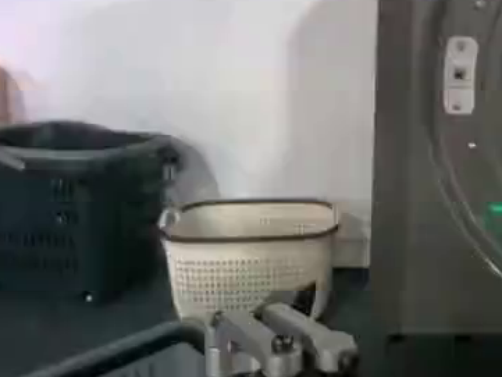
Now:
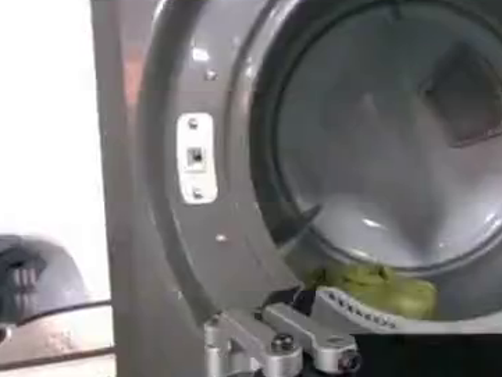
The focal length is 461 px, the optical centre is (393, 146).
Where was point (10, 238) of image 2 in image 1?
[161, 137]
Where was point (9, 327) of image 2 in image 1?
[175, 211]
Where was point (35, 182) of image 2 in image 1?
[177, 88]
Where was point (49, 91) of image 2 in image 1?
[194, 1]
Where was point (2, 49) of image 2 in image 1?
out of view
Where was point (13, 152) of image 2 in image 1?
[158, 57]
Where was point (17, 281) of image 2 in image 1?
[165, 175]
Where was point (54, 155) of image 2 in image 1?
[195, 63]
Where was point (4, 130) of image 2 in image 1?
[152, 35]
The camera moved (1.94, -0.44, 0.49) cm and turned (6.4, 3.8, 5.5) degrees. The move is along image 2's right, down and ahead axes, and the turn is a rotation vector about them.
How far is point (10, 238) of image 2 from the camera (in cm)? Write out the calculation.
Match in image 1: (161, 137)
Lens distortion: small
With the camera's turn undone = (161, 137) rotated by (-6.4, -3.8, -5.5) degrees = (122, 214)
Parallax in x = 122 - 10 = 112 px
Pixels from centre = 122 - 393 = -271 px
Depth = (focal length × move right - pixels from centre × move ahead) / parallax = (461 × 1.94 - (-271) × 0.49) / 112 = (894.34 - (-132.79)) / 112 = 1027.13 / 112 = 9.2 cm
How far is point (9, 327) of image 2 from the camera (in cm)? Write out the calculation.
Match in image 1: (175, 211)
Lens distortion: small
With the camera's turn undone = (175, 211) rotated by (-6.4, -3.8, -5.5) degrees = (140, 291)
Parallax in x = 140 - 9 = 131 px
Pixels from centre = 140 - 393 = -253 px
Depth = (focal length × move right - pixels from centre × move ahead) / parallax = (461 × 1.94 - (-253) × 0.49) / 131 = (894.34 - (-123.97)) / 131 = 1018.31 / 131 = 7.8 cm
